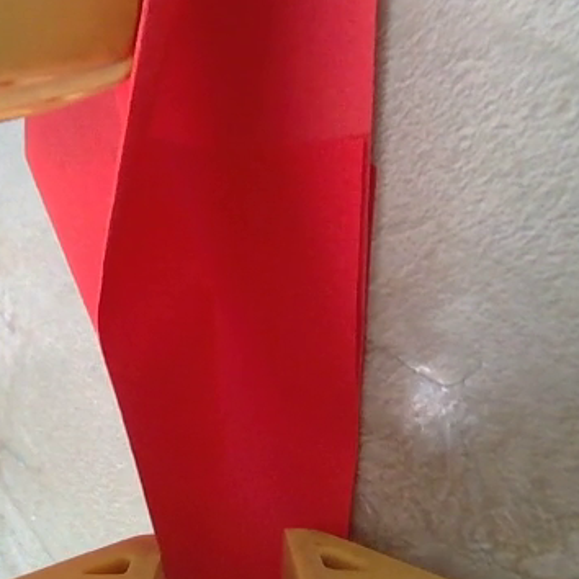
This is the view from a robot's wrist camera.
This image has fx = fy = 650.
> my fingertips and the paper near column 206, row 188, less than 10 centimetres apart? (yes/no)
Yes
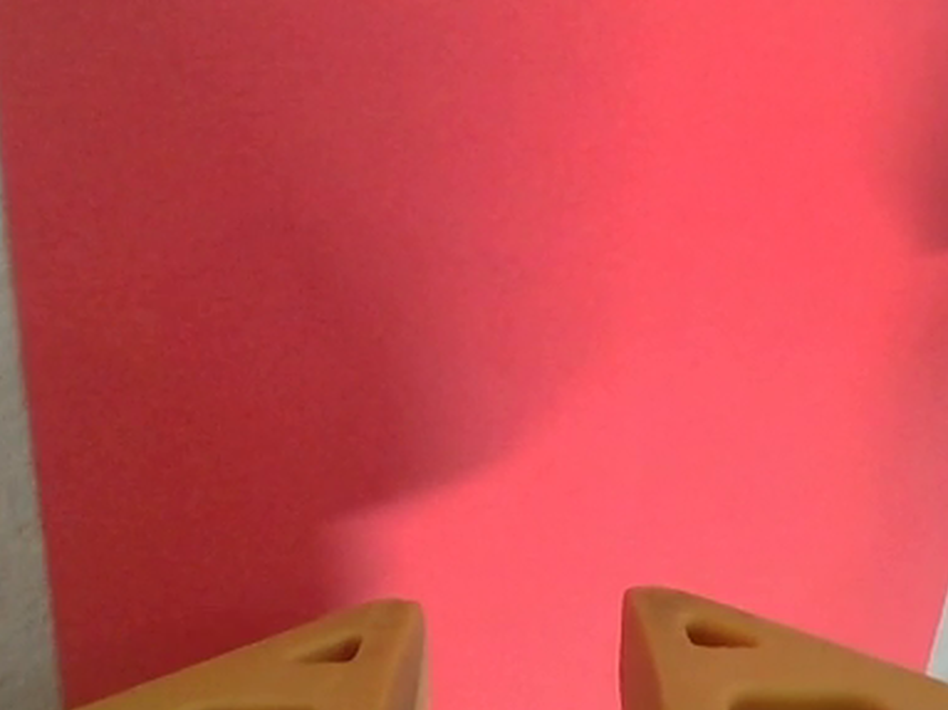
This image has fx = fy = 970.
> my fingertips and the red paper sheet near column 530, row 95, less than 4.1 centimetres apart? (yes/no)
No
